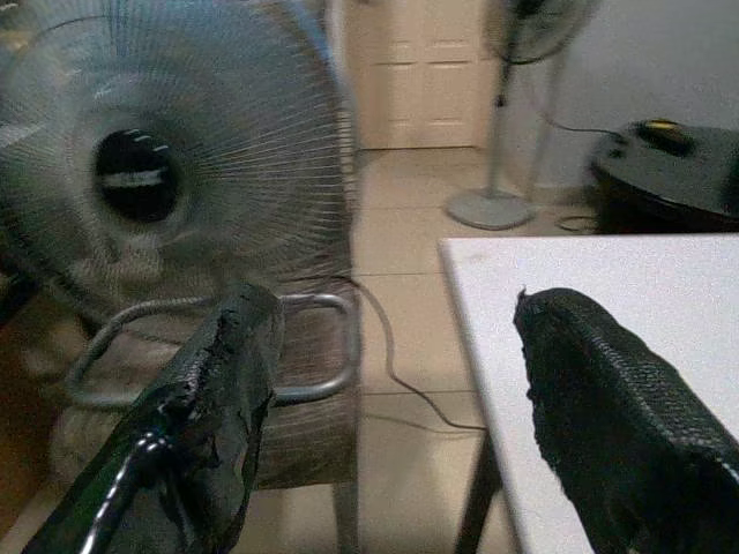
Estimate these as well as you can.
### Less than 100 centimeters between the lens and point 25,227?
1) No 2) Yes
2

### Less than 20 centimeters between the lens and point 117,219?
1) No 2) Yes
1

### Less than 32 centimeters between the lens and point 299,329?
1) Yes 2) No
2

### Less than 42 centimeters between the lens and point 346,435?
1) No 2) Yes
1

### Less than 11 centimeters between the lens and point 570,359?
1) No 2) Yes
2

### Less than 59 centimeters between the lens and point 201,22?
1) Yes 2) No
1

